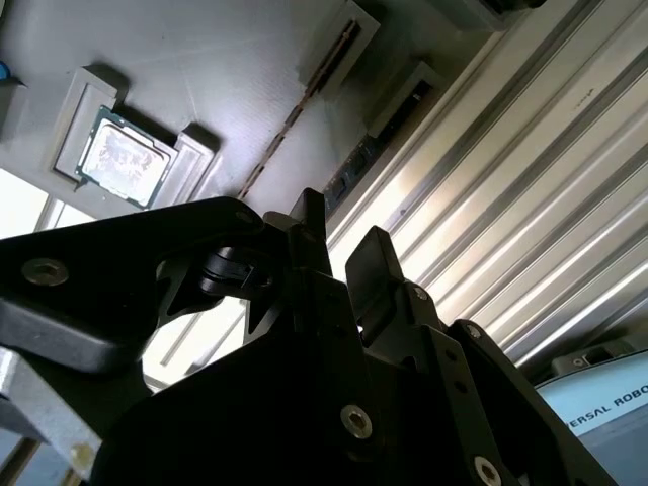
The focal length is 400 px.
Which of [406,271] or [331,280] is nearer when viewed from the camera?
[331,280]

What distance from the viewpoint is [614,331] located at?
0.260 meters

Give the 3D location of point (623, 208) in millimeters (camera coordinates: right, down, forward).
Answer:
(165, -19, 218)

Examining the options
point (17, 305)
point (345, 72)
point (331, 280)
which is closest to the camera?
point (17, 305)

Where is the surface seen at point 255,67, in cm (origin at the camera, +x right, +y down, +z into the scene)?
(-3.0, -7.8, 17.8)

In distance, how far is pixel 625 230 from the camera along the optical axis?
0.225 metres

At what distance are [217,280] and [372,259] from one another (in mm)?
56

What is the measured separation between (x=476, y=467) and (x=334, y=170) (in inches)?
6.23

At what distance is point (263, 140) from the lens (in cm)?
19.4

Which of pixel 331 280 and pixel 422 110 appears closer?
pixel 331 280

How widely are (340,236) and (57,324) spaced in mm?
172

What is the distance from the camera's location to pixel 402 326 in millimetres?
109

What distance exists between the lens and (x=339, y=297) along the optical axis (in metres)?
0.090

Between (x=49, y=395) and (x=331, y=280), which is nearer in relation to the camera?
(x=49, y=395)

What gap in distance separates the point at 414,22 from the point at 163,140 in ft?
0.416

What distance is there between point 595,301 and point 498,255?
0.252ft

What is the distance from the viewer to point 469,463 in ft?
0.204

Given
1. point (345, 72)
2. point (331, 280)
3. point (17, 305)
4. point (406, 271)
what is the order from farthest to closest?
point (406, 271), point (345, 72), point (331, 280), point (17, 305)

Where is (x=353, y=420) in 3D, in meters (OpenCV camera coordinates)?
(0.005, 0.028, 0.063)

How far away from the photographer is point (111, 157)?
18.4 cm

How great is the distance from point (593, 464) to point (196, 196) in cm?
18.3

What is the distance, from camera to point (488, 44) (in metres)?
0.179

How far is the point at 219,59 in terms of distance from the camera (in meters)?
0.176
